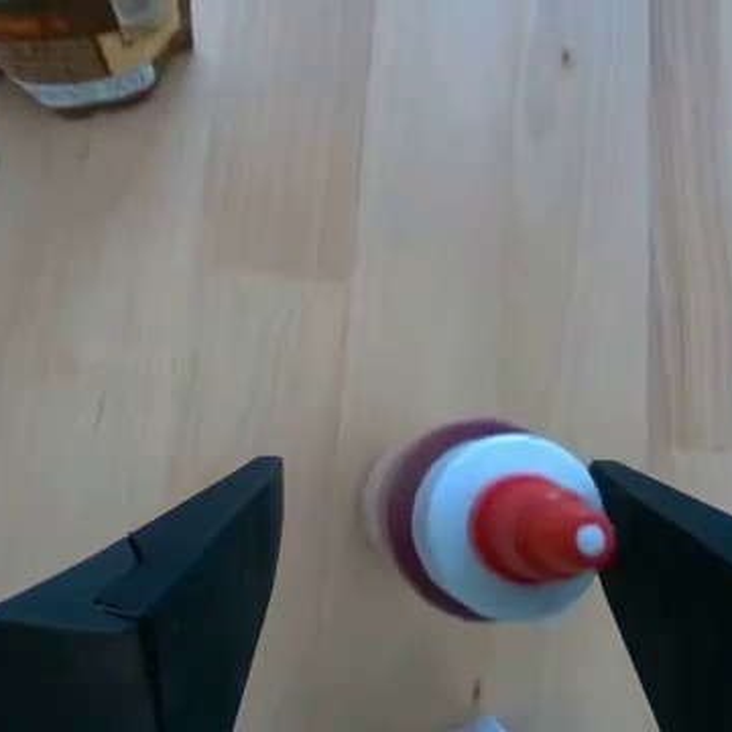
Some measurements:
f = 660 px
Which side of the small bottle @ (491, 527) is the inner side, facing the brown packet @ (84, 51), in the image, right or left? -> left
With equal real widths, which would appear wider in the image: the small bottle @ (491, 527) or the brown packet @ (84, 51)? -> the small bottle
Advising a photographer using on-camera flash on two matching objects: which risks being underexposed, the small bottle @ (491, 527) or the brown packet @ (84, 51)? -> the brown packet
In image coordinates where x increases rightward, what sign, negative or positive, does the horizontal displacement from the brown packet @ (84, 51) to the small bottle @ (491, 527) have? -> positive
